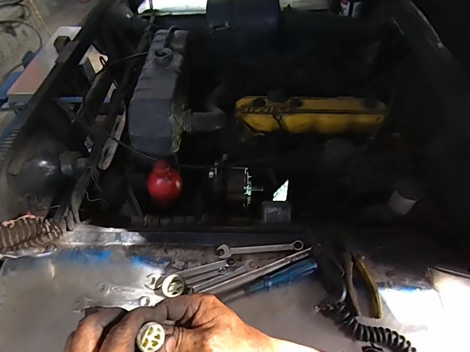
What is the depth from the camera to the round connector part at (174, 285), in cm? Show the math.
Edge pixels: (160, 286), (185, 286)
Actual size across the view ~ 4.5 cm
Size in the image = 185 - 160 = 25 px
Focal length ~ 300 px
Depth = focal length * actual size / size in the image = 300 * 4.5 / 25 = 54.0 cm
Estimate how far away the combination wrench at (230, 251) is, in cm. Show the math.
Edge pixels: (215, 251), (304, 246)
Actual size across the view ~ 17.6 cm
Size in the image = sqrt((304 - 215)**2 + (251 - 246)**2) = 89 px
Depth = focal length * actual size / size in the image = 300 * 17.6 / 89 = 59.3 cm
